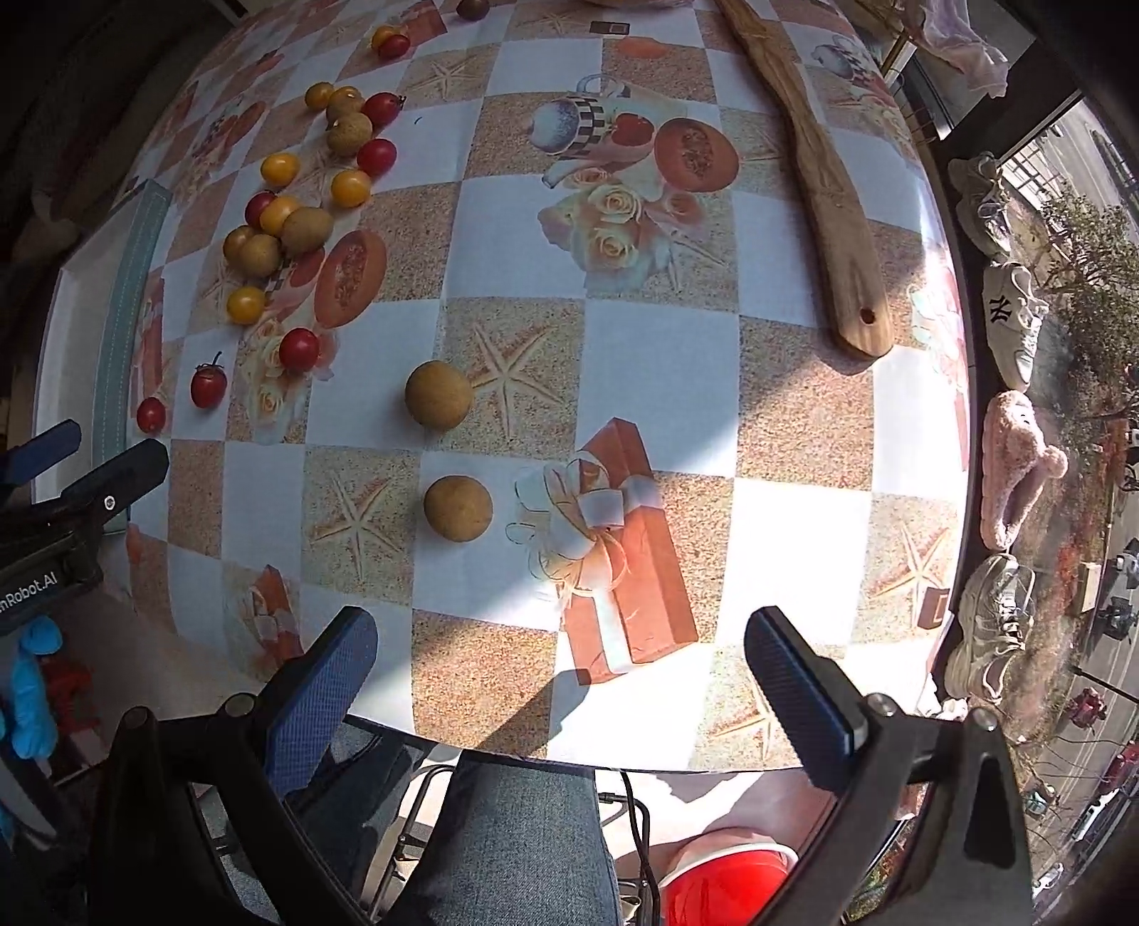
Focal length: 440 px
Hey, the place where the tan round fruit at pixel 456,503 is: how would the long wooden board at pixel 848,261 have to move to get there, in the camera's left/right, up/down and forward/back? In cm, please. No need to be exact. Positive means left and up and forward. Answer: (+16, -10, +1)
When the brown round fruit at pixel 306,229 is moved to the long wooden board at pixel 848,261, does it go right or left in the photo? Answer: right
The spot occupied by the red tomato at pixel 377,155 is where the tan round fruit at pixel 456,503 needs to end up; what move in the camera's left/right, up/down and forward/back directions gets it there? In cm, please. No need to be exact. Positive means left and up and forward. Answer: (+5, +17, +1)
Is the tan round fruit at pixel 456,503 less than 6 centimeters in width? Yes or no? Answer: yes
